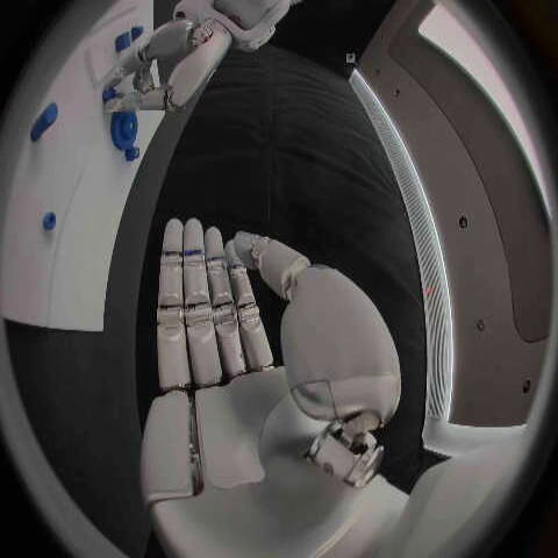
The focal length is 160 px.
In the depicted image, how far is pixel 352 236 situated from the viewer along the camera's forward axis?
34.83 inches

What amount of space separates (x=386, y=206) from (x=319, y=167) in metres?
0.667

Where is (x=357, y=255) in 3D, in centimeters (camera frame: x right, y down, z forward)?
(50.3, -11.1, 86.3)

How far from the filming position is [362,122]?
1.408 metres

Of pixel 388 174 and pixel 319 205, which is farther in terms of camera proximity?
pixel 388 174

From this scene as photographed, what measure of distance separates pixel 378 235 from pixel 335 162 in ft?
1.784

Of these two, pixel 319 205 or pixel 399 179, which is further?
pixel 399 179

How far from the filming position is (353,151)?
1134mm

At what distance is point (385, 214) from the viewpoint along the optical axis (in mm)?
1037

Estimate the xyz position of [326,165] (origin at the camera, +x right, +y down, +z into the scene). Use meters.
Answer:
(0.370, -0.645, 0.972)

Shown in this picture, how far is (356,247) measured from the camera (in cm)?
87.5

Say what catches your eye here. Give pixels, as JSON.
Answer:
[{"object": "white task board", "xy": [59, 220]}, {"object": "black table", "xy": [291, 152]}]

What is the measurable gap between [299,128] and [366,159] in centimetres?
69.8

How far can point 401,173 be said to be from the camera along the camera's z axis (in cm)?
119.9

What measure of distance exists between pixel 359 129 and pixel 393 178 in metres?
0.593

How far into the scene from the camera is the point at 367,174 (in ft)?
3.615

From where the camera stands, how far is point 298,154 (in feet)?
3.055
